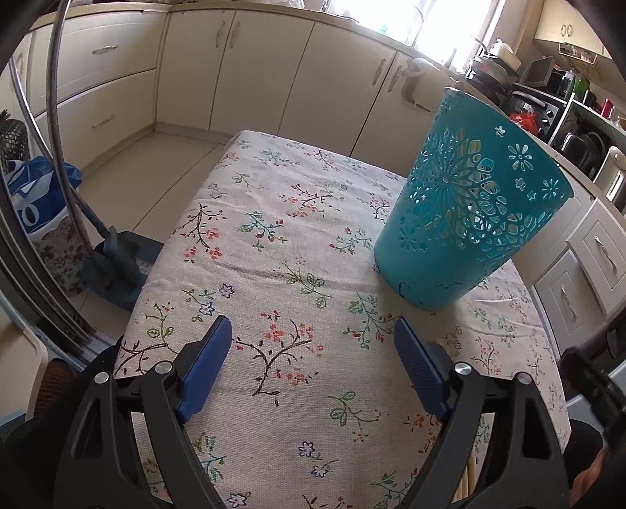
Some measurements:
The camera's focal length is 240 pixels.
How far away from the viewer does the surface at (417,403) sit? No need to be exact. Don't use digits.
Five inches.
What's the range from the camera to the surface at (116,165)? No need to be exact. Don't use digits.
Thirty-one inches.
how much deeper in the frame is the surface at (196,87) than the surface at (357,232)
No need to be exact. Don't use digits.
Twenty-five inches.
